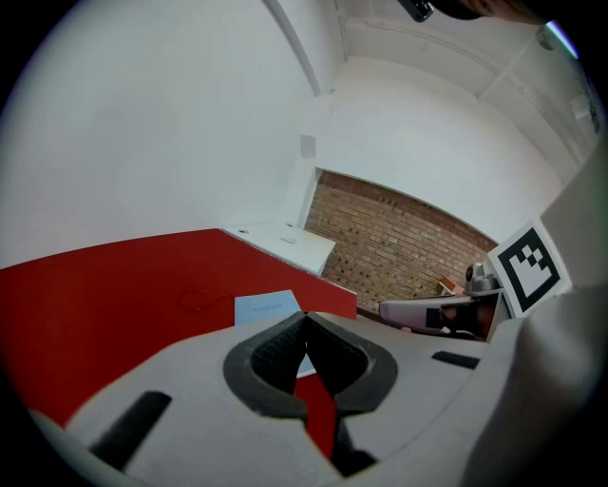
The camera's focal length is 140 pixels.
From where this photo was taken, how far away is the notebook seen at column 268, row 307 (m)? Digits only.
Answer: 0.321
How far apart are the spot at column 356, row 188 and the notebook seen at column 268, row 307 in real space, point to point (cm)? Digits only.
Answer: 149.7
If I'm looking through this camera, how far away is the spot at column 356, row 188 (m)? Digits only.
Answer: 1.449
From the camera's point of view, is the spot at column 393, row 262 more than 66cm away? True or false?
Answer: true
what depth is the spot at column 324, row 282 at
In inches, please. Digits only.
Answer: 22.4
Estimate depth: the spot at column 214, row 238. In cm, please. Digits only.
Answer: 61.9
